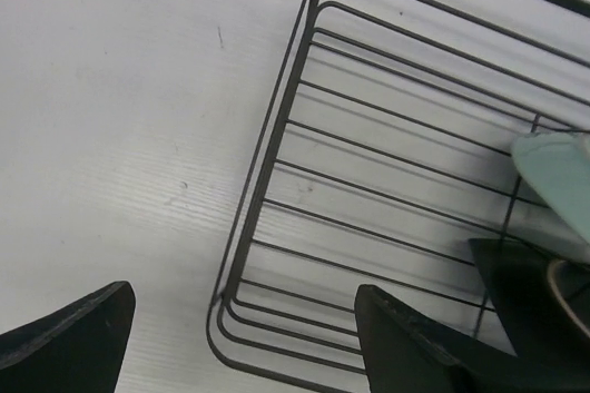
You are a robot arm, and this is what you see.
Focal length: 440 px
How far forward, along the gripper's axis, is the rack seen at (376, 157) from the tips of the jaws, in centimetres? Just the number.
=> 19.0
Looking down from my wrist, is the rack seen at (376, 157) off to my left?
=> Nope
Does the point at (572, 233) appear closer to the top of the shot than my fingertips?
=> Yep
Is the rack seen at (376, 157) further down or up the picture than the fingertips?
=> Up
